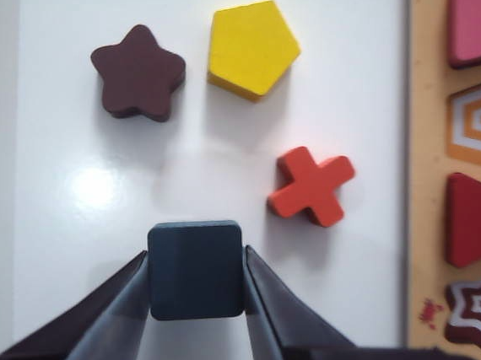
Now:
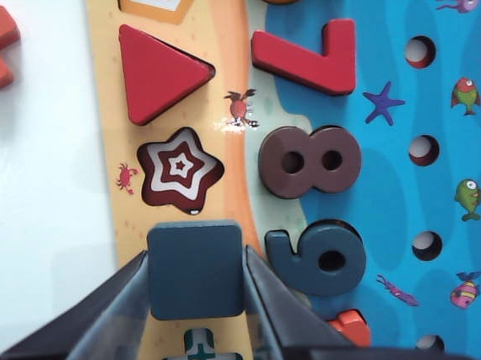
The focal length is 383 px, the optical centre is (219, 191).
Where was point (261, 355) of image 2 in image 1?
on the gripper
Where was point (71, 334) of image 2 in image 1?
on the gripper
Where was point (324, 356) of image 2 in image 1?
on the gripper
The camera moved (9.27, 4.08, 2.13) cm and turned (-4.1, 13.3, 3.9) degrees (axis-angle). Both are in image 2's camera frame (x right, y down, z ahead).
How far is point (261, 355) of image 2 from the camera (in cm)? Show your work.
Match in image 1: it moves with the camera, so can't triangulate
Depth by eye ≈ 8.3 cm
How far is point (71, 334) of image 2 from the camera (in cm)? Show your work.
Match in image 1: it moves with the camera, so can't triangulate
Depth by eye ≈ 6.8 cm
